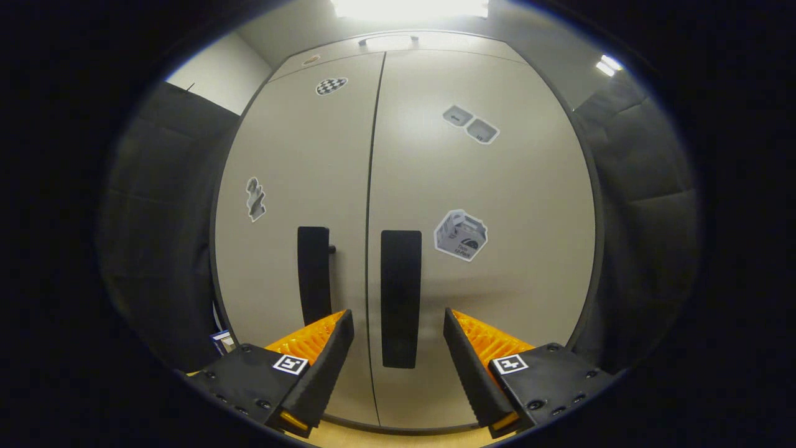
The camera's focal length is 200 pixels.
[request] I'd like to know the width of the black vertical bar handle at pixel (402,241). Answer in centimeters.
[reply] approx. 3.1cm
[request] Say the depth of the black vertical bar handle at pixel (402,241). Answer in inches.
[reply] approx. 5.8in
